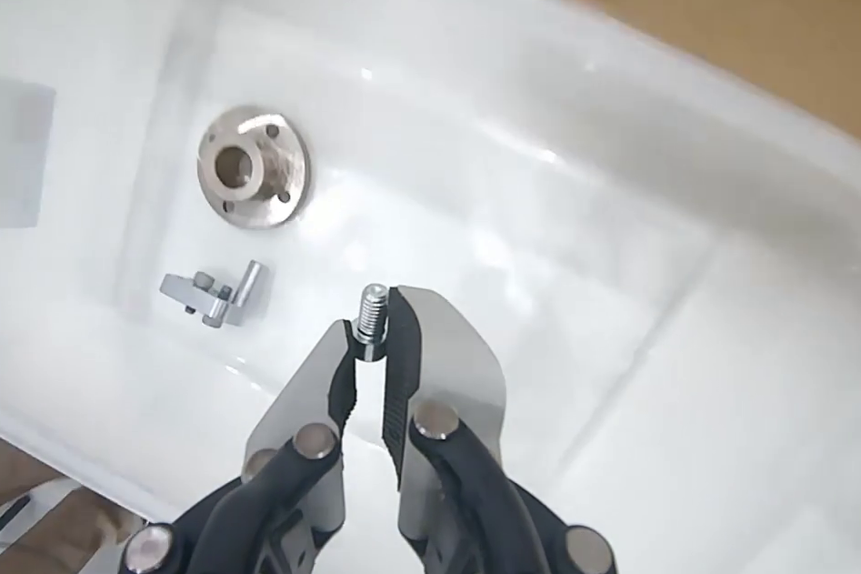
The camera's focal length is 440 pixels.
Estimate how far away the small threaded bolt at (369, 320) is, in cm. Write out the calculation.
Physical span ≈ 2.1 cm
Endpoints: (366, 361), (373, 284)
Apparent span = √((373 - 366)² + (361 - 284)²) = 77 px
Depth = focal length × physical span / apparent span = 440 × 2.1 / 77 = 12.0 cm
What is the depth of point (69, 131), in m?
0.231
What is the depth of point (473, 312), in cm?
21.9
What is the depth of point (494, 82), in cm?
19.0
